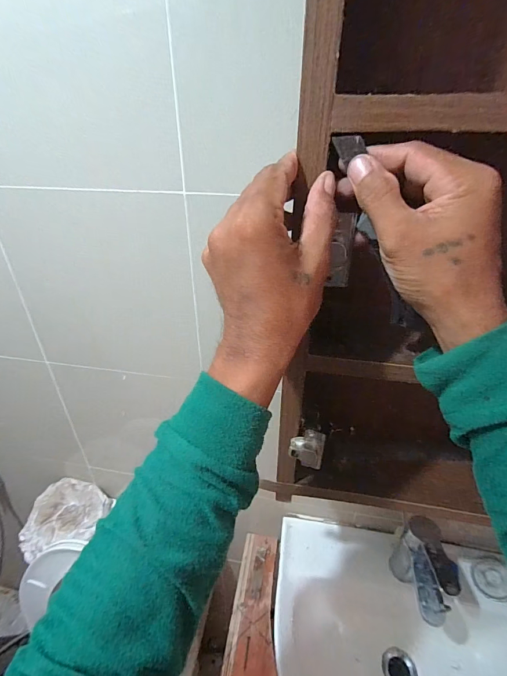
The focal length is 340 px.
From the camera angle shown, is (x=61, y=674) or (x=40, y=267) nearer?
(x=61, y=674)

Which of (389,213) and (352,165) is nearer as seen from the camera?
(389,213)

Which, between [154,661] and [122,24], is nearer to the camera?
[154,661]

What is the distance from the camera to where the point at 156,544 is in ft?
0.68

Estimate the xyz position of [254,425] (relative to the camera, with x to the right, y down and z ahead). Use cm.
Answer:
(0.1, 6.0, 22.9)

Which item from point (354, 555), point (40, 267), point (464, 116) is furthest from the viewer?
point (354, 555)

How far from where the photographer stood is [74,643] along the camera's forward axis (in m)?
0.18

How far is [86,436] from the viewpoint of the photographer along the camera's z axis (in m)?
0.75

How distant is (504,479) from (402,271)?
153 millimetres

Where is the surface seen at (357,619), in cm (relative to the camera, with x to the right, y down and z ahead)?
(20.0, 54.4, 65.1)

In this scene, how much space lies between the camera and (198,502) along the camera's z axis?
21.9 cm

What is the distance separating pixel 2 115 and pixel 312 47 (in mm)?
1073

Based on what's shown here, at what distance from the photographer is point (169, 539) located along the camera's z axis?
20.9cm

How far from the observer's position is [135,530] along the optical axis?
8.29 inches

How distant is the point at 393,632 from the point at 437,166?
79.9cm

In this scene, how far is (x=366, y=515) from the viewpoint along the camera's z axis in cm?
68.2

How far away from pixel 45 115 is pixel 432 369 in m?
1.22

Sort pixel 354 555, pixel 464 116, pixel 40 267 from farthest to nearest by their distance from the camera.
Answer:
pixel 354 555 > pixel 40 267 > pixel 464 116

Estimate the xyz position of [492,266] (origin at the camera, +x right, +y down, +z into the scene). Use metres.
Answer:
(0.148, -0.045, 0.209)

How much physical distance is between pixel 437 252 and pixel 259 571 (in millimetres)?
755

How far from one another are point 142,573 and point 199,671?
1233 millimetres

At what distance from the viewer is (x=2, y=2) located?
0.76 metres

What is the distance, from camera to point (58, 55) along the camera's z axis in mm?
900
